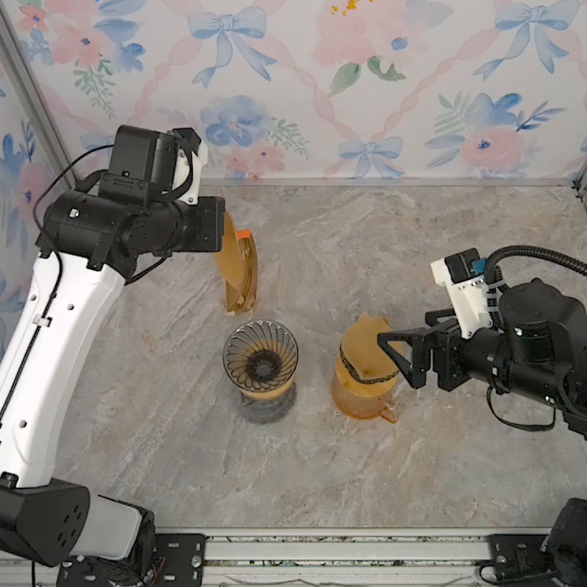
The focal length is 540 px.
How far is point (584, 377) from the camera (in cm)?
49.8
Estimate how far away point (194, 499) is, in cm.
81.1
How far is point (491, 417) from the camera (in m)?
0.580
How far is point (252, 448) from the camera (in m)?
0.863
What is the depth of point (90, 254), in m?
0.451
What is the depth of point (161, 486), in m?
0.823
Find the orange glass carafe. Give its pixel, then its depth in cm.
(367, 407), 90.6 cm
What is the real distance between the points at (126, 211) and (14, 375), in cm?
15.6
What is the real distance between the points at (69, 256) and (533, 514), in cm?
76.3
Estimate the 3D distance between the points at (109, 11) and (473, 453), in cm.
98.5
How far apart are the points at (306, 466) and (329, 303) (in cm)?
30.5
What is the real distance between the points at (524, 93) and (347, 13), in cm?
41.7
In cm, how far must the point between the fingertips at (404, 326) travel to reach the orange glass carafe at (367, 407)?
28.6
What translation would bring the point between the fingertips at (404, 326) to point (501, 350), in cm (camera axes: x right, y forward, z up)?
7.5, -12.5, -0.5
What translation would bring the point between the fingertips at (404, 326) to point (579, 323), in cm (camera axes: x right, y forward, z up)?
11.5, -20.4, 3.6
